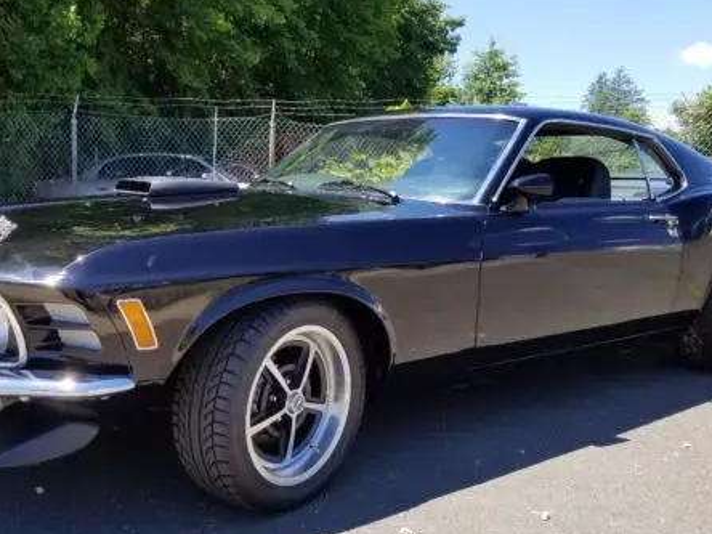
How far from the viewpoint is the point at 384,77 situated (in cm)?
2425

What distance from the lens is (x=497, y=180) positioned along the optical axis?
3.79 m

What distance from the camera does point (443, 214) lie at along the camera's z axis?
3554 mm

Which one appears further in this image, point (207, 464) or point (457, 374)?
point (457, 374)

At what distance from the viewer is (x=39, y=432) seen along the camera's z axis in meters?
2.63

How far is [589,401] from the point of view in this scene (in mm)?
4573

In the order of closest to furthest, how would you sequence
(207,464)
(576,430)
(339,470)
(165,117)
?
(207,464), (339,470), (576,430), (165,117)

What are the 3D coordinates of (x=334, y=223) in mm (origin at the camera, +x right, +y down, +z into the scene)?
(-80, -157, 3202)

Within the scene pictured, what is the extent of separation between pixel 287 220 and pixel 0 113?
35.1ft

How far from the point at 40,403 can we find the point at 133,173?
10.7 meters

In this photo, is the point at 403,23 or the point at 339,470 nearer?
the point at 339,470

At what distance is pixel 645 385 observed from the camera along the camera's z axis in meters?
4.94

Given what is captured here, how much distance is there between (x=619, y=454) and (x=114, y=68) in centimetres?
1346

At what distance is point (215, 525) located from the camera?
2.90m

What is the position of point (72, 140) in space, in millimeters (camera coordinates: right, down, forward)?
(-4005, -1791, 12361)

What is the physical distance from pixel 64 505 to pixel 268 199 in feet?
4.85

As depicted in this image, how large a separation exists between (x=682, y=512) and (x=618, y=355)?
255 centimetres

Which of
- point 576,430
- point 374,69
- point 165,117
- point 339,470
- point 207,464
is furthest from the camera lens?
point 374,69

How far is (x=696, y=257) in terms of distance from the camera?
485 cm

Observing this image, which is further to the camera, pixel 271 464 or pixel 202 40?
pixel 202 40

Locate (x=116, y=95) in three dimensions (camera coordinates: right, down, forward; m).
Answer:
(-3.96, -2.83, 14.45)

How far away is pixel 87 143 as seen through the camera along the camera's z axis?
43.1 feet

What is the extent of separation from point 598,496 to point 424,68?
2277cm
